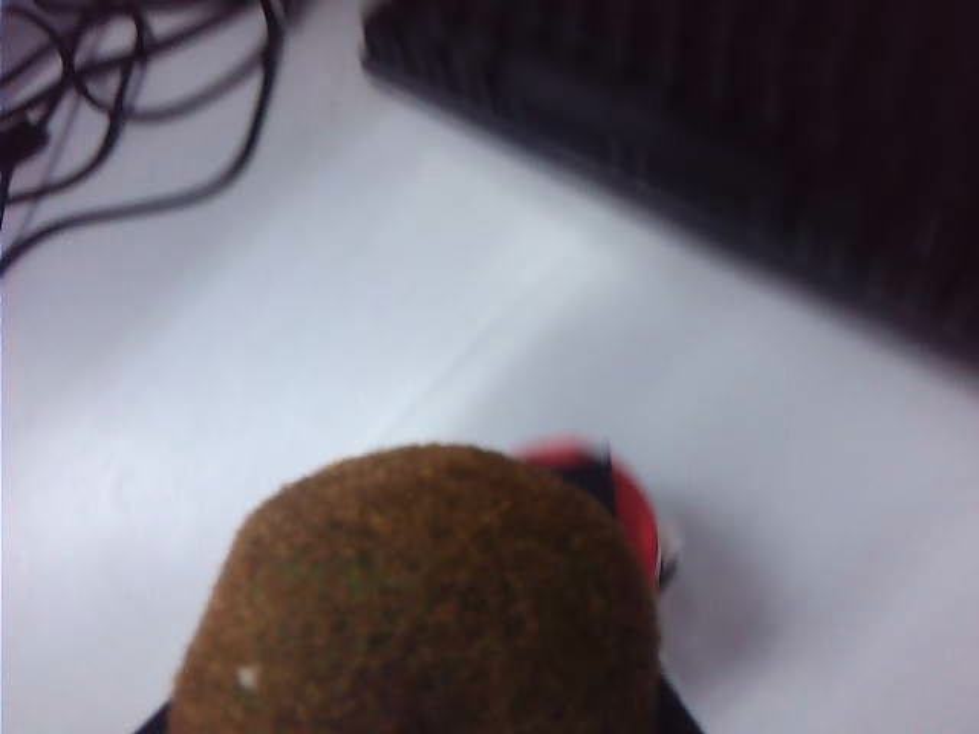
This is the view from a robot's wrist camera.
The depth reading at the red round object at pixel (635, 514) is 18.8cm.
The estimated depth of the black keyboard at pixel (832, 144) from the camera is 21.4cm.
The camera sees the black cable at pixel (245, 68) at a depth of 33.8cm.
